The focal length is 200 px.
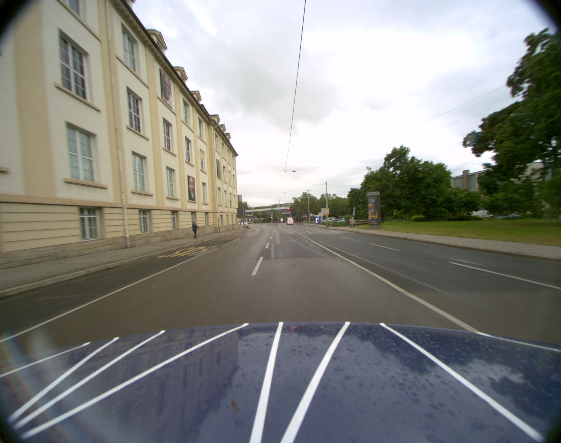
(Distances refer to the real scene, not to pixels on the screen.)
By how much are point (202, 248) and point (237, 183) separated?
36.8 m

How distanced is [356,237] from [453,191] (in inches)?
1248

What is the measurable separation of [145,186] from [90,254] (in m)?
7.32

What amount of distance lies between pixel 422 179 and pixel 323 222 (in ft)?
84.4

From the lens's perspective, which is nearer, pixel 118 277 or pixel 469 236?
pixel 118 277

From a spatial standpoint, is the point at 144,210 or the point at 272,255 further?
the point at 144,210

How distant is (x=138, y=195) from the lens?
15.2 m

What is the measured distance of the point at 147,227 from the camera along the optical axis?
53.8ft

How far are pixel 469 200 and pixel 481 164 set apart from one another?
751 inches

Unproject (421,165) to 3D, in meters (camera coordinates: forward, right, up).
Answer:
(31.47, 22.34, 9.23)

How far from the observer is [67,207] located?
33.0 ft

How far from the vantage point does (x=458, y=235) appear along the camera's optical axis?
529 inches

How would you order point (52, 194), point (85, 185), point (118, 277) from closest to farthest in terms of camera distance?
point (118, 277)
point (52, 194)
point (85, 185)

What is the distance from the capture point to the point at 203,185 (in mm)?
29434

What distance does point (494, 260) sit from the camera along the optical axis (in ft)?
23.3

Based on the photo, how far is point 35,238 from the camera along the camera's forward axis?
28.4 ft

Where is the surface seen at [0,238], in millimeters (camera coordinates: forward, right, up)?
(7569, -10817, -587)

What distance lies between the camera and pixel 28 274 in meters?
7.27

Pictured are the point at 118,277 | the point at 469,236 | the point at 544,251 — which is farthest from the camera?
the point at 469,236

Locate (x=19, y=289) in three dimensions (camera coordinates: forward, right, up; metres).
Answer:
(5.61, -7.48, -1.86)

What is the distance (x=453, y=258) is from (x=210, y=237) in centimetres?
2088

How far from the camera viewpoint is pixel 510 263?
6568mm

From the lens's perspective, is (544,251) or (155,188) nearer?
(544,251)
